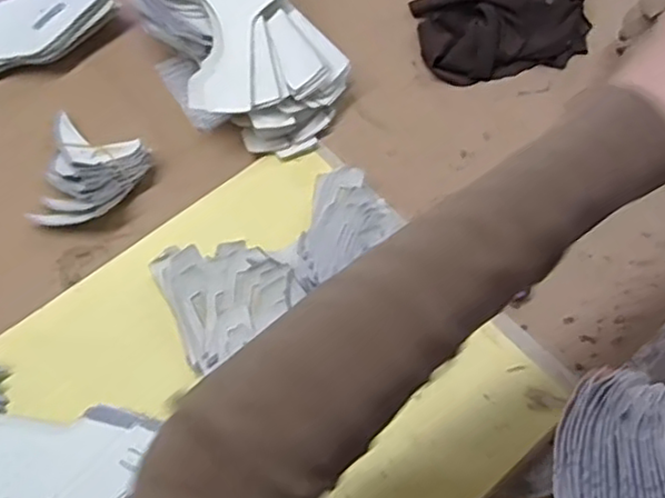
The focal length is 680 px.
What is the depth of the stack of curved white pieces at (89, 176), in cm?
54.2
